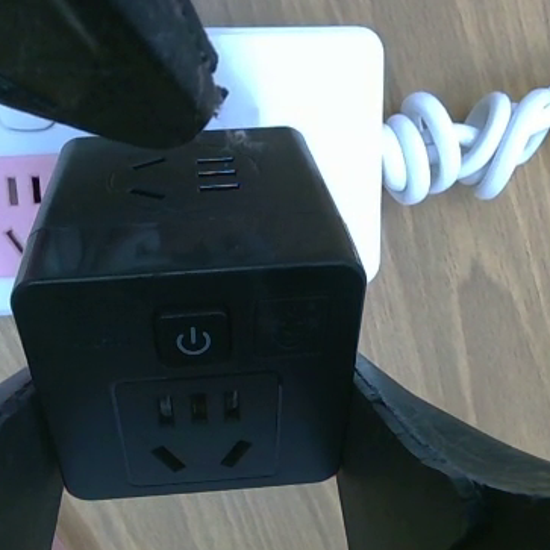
Would the test x < width / 2 evaluate to true for the black cube-shaped plug adapter?
=> yes
Where would you grab the black cube-shaped plug adapter, its left or right side, to pull it in toward the middle of the image?
=> right
